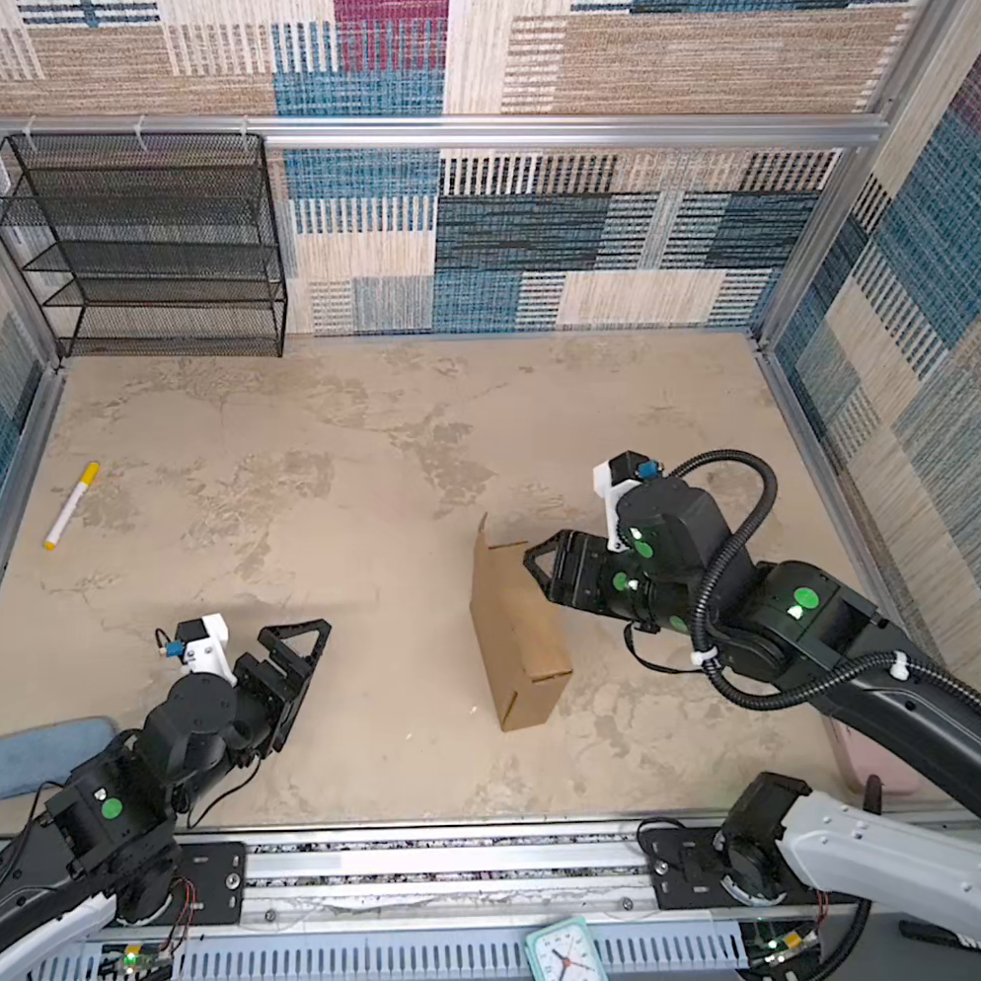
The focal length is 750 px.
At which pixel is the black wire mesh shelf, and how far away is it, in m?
(135, 243), 1.126 m
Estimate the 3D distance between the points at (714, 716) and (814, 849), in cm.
24.1
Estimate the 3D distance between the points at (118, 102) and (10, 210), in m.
0.19
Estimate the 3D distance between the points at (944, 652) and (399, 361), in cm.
81.5
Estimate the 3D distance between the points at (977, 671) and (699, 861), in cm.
40.9
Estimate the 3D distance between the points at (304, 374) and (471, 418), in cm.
28.0
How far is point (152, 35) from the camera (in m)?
0.88
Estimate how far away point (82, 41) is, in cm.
88.9
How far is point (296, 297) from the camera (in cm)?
121.4
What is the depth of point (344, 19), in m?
0.88
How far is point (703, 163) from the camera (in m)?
1.06
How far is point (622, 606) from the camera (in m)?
0.63
